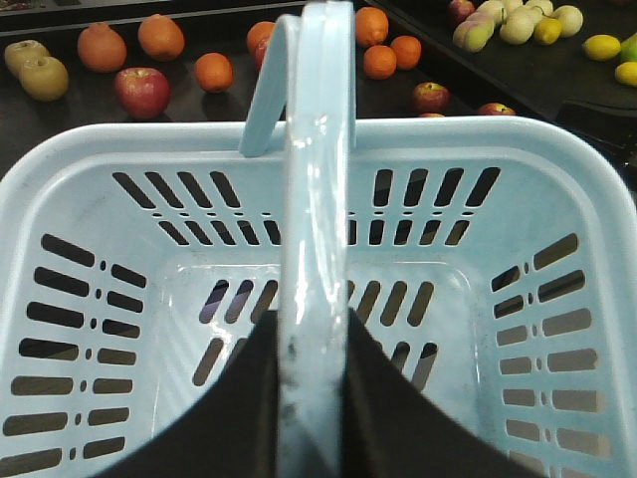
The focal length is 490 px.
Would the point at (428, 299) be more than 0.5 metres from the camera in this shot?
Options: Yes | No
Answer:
No
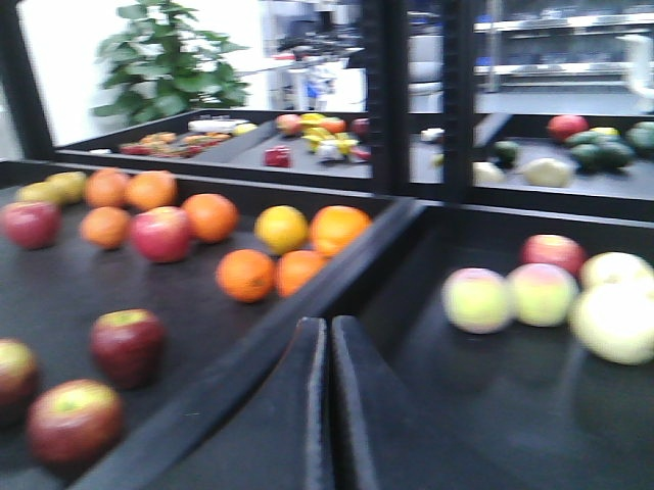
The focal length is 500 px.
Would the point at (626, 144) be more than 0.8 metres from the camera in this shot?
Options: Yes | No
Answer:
Yes
